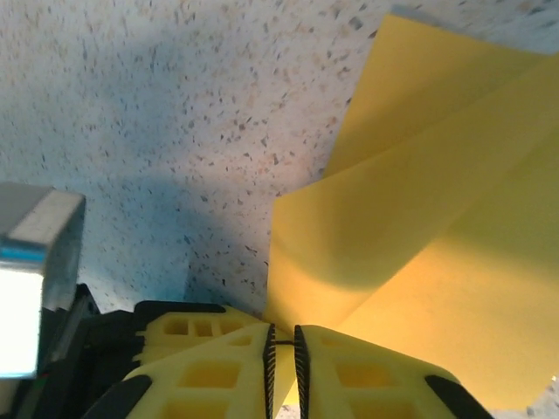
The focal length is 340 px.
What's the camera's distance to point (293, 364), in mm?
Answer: I'd say 145 millimetres.
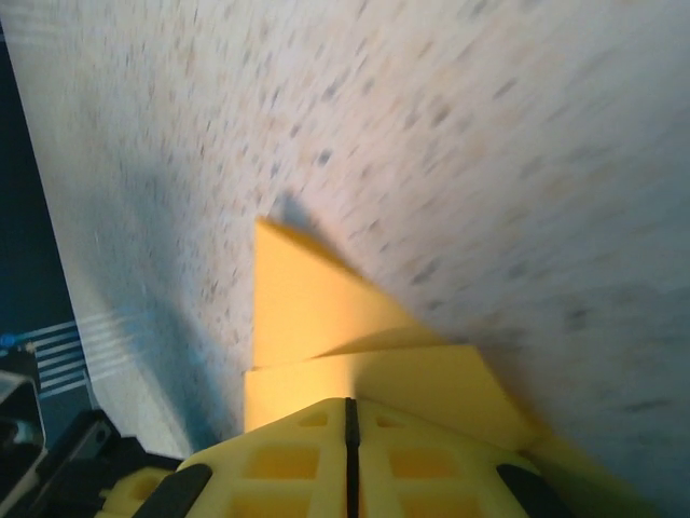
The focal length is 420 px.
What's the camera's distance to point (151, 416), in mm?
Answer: I'd say 316 millimetres.
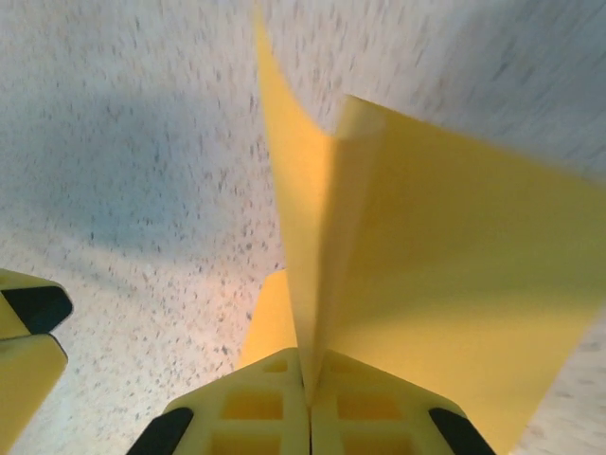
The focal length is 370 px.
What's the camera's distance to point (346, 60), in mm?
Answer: I'd say 155 millimetres.
